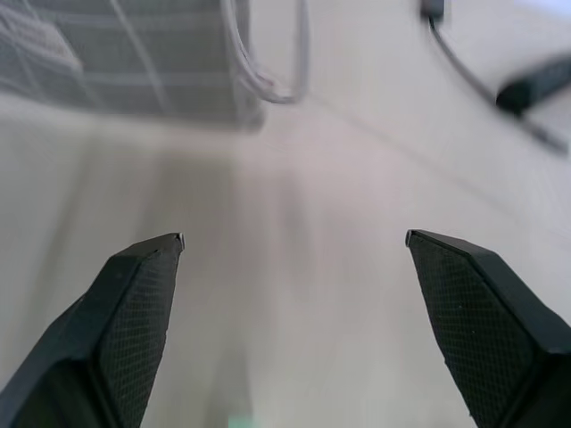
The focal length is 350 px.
Q: depth of the spot at pixel <516, 108> relative to the spot at pixel <474, 375>, how much more
No need to be exact.
A: 0.25 m.
Q: depth of the spot at pixel <278, 194> relative to the spot at pixel <103, 271>, how much more
No need to be exact.
A: 0.17 m.
Q: depth of the spot at pixel <271, 216> relative to the spot at pixel <128, 364>, how much more
No need to be exact.
A: 0.17 m.
Q: Tell me how far it is between the spot at pixel <516, 108> and the spot at pixel <103, 271>. No need to be exact.
A: 0.37 m.
Q: From this vantage point, how far off is the spot at pixel <471, 378>? No need to be exact.
A: 0.07 m.
Q: What distance separates the spot at pixel <474, 375> from the spot at pixel <271, 216>? No need to be exact.
A: 0.17 m.
